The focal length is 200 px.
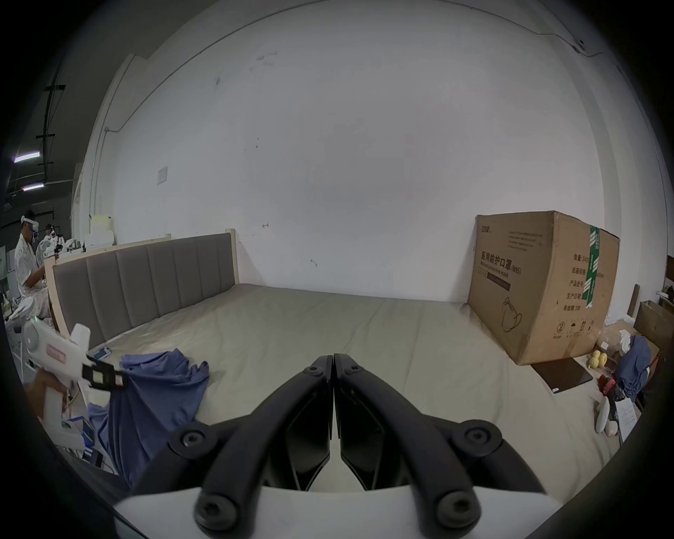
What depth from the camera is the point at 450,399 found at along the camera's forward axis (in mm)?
368

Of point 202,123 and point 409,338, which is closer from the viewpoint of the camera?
point 409,338

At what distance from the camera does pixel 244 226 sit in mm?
1228

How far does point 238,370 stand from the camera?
471mm

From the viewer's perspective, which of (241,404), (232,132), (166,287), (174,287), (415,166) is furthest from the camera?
(232,132)

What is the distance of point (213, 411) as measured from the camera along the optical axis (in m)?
0.32

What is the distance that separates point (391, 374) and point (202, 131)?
6.741 ft

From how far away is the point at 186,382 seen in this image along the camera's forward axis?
371 mm

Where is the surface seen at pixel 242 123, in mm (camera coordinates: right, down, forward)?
(-681, -1050, 1073)

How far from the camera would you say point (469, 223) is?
0.92 metres

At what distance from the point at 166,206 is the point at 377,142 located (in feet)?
6.32

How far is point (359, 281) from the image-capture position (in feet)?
3.70

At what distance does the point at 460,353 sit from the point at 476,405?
231 millimetres

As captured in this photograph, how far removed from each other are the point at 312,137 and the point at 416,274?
99.8 cm

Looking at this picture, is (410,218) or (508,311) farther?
(410,218)

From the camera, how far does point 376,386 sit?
0.237 ft

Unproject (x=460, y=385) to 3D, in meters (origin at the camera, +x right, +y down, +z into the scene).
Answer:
(0.328, 0.308, 0.406)

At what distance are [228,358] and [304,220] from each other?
839 millimetres

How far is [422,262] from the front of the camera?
1.02m

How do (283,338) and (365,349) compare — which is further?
(283,338)

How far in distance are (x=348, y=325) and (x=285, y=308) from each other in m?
0.32

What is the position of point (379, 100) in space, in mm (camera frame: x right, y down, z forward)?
(243, -981, 862)

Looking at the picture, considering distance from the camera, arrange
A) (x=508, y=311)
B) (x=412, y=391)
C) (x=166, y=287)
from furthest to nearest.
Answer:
(x=166, y=287)
(x=508, y=311)
(x=412, y=391)
